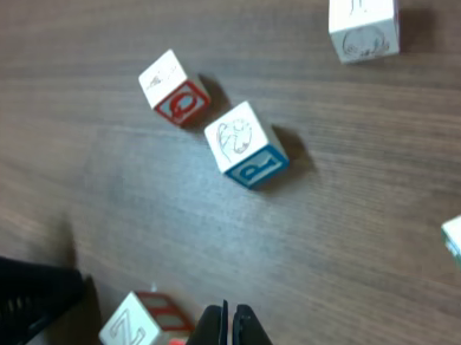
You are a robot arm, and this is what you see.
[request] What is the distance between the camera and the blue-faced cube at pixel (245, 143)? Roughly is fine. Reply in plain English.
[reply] That's 8in.
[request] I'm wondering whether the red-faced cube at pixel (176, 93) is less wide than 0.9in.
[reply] no
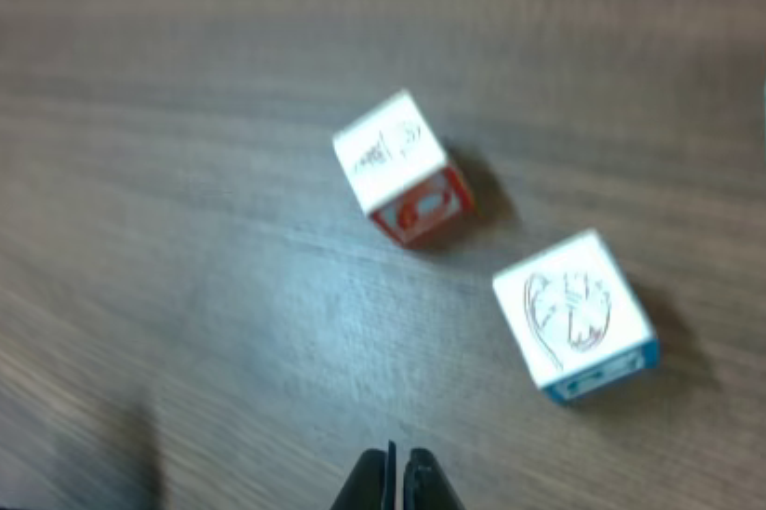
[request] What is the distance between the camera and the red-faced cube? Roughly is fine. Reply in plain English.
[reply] That's 7in.
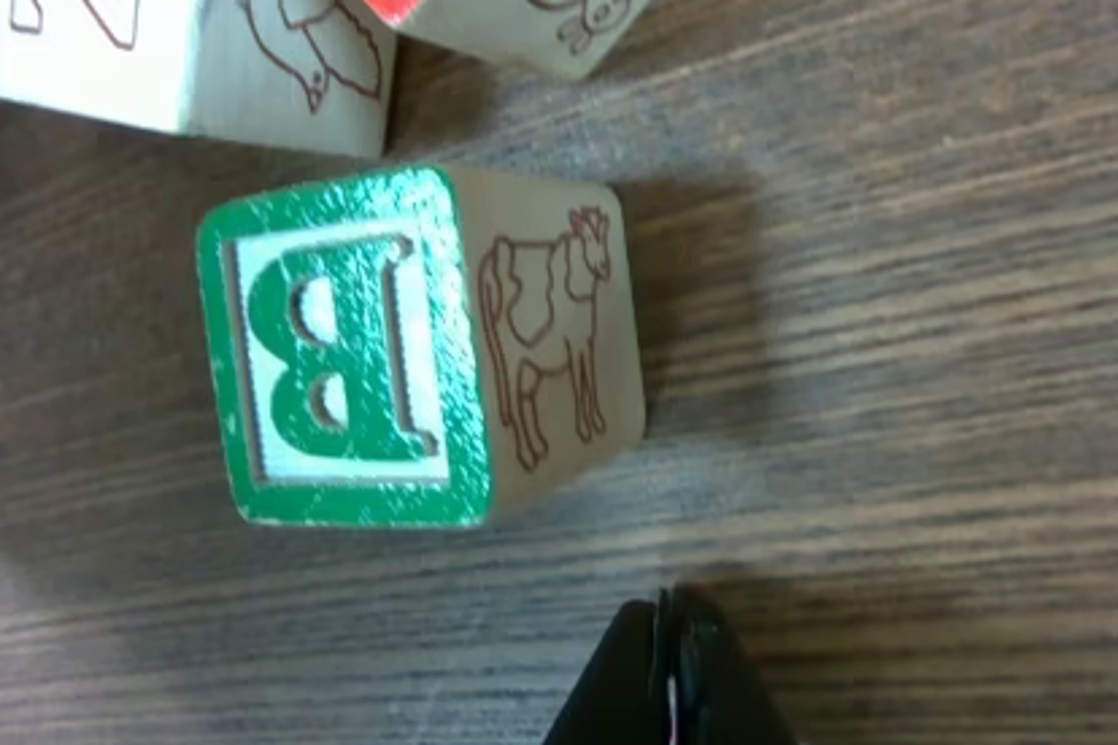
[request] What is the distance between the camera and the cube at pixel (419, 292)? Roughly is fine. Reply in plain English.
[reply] That's 3in.
